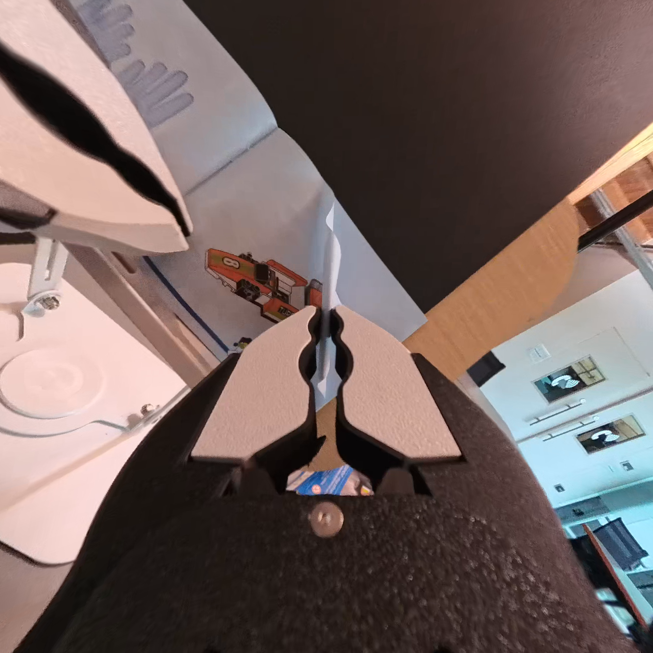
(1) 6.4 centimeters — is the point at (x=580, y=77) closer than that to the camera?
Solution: no
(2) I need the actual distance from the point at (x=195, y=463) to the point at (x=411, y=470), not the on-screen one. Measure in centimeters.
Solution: They're about 4.9 centimeters apart.
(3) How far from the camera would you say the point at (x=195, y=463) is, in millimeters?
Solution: Close to 62 millimeters.
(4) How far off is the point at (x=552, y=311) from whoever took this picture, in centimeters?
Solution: 384.5 centimeters.
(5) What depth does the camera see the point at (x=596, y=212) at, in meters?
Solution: It's about 3.958 meters away.
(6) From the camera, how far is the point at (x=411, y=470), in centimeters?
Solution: Approximately 6.2 centimeters.
